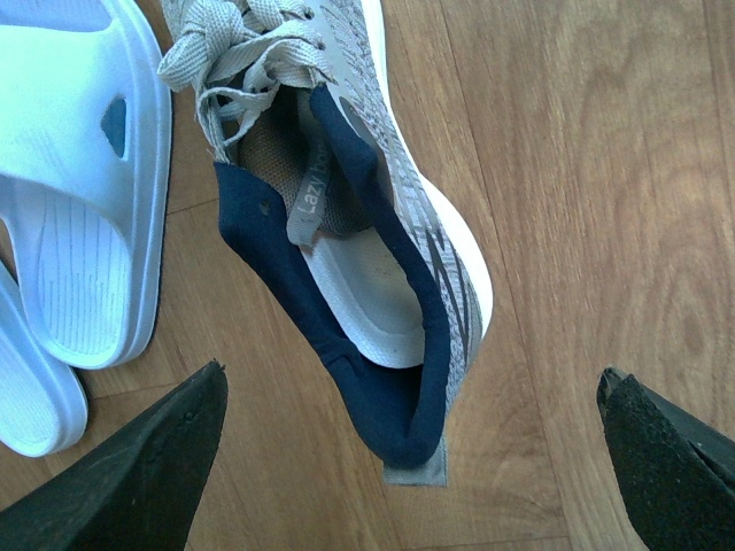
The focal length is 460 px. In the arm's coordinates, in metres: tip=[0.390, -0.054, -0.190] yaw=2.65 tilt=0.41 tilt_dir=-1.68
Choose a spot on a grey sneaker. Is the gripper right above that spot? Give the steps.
Grey sneaker: at (379, 230)
Spot straight below the gripper: (418, 319)
Error right in the picture: about -0.013 m
Error up in the picture: about 0.031 m
Picture right, in the arm's axes = (cos(yaw), sin(yaw)) = (cos(2.65), sin(2.65)) = (-0.882, 0.472)
Picture up, in the arm's axes = (-sin(yaw), cos(yaw)) = (-0.472, -0.882)
Move = error right * picture right + error up * picture up = -0.013 * (-0.882, 0.472) + 0.031 * (-0.472, -0.882) = (-0.003, -0.033) m
Target = tip + move = (0.390, -0.054) + (-0.003, -0.033) = (0.387, -0.087) m
Length of the move = sqrt((-0.003)^2 + (-0.033)^2) = 0.033 m
Lined up (within 0.02 m)? 0.033 >= 0.02, so no
